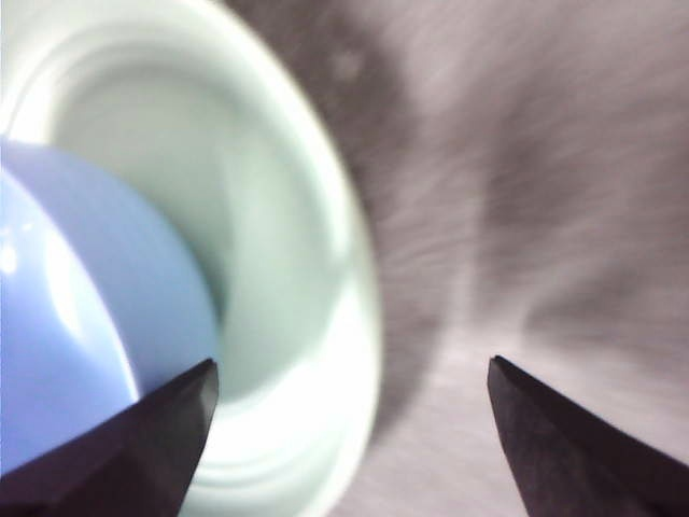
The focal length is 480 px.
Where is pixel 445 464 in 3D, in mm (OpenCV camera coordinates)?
(29, 65, 153)

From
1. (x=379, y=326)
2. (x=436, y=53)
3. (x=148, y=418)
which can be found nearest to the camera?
(x=148, y=418)

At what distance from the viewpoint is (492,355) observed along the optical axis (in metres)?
0.14

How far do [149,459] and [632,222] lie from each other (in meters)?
0.11

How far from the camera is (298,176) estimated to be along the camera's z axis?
13.7cm

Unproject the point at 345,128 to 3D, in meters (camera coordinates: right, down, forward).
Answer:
(-0.002, -0.036, 0.136)

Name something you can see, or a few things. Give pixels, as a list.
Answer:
- bowl (75, 280)

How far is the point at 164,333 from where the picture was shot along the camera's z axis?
4.94 inches

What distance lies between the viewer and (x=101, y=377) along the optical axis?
18.7 centimetres

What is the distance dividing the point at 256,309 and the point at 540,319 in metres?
0.09

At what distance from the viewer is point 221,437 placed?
18.5 centimetres

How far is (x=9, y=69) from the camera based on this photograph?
0.19 meters

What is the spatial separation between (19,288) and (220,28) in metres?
0.13

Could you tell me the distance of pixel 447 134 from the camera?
0.12 meters

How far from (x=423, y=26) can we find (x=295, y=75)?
0.126ft

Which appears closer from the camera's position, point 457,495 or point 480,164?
point 480,164

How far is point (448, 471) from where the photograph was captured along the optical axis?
15.3cm

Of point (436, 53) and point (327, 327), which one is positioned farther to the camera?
point (327, 327)
